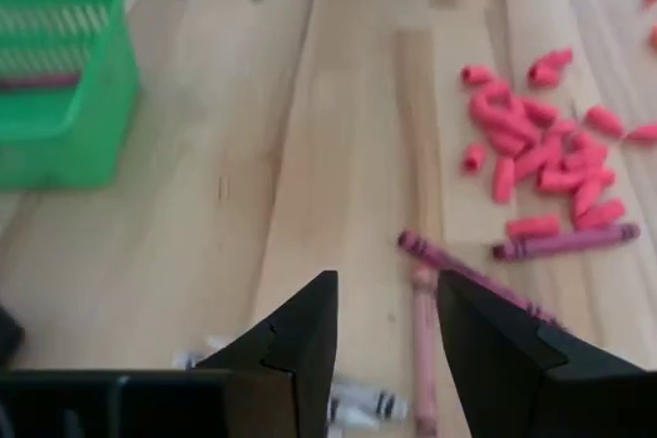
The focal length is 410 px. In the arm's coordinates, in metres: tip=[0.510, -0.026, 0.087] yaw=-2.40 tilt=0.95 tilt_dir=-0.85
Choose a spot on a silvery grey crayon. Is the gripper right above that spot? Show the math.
Silvery grey crayon: at (374, 399)
Going straight down, the gripper lands at: (374, 364)
Error right in the picture ~ 0.000 m
Error up in the picture ~ -0.015 m
Picture right, in the arm's axes = (cos(yaw), sin(yaw)) = (cos(-2.40), sin(-2.40)) = (-0.737, -0.675)
Picture up, in the arm's axes = (-sin(yaw), cos(yaw)) = (0.675, -0.737)
Move = error right * picture right + error up * picture up = 0.000 * (-0.737, -0.675) + (-0.015) * (0.675, -0.737) = (-0.010, 0.011) m
Target = tip + move = (0.510, -0.026) + (-0.010, 0.011) = (0.500, -0.015) m
Length of the move = sqrt((-0.010)**2 + 0.011**2) = 0.015 m
Lined up (within 0.02 m)? 0.015 < 0.02, so yes
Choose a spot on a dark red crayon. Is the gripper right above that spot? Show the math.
Dark red crayon: at (524, 249)
Going straight down, the gripper lands at: (374, 364)
Error right in the picture ~ 0.078 m
Error up in the picture ~ 0.055 m
Picture right, in the arm's axes = (cos(yaw), sin(yaw)) = (cos(-2.40), sin(-2.40)) = (-0.737, -0.675)
Picture up, in the arm's axes = (-sin(yaw), cos(yaw)) = (0.675, -0.737)
Move = error right * picture right + error up * picture up = 0.078 * (-0.737, -0.675) + 0.055 * (0.675, -0.737) = (-0.020, -0.093) m
Target = tip + move = (0.510, -0.026) + (-0.020, -0.093) = (0.490, -0.119) m
Length of the move = sqrt((-0.020)**2 + (-0.093)**2) = 0.095 m
Lined up (within 0.02 m)? 0.095 >= 0.02, so no
